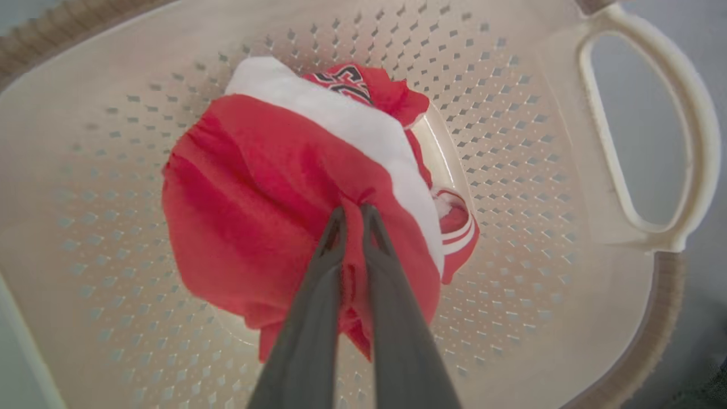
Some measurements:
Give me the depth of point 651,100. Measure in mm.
283
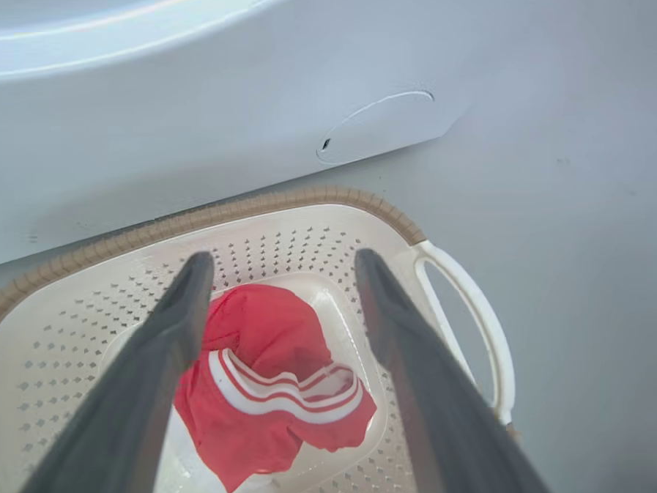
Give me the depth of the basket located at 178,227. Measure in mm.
234
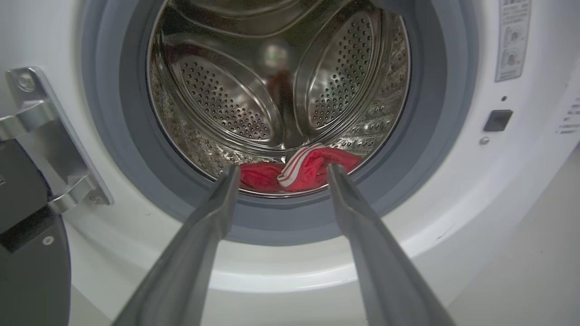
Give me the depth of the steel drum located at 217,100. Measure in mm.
586
